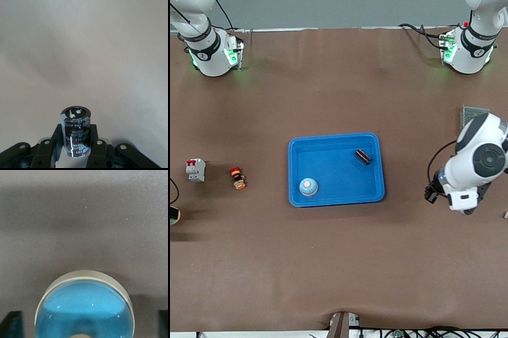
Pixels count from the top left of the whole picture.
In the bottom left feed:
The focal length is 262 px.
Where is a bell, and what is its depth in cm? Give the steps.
Position in the image: (84, 325)
Edge pixels: (34, 325), (134, 325)
Size in pixels = 134 - 34 = 100 px
Actual size ≈ 5.8 cm
Depth = focal length · actual size / size in pixels = 262 · 5.8 / 100 = 15.2 cm
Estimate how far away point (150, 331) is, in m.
0.176
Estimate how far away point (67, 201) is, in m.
0.165
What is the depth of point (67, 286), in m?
0.159
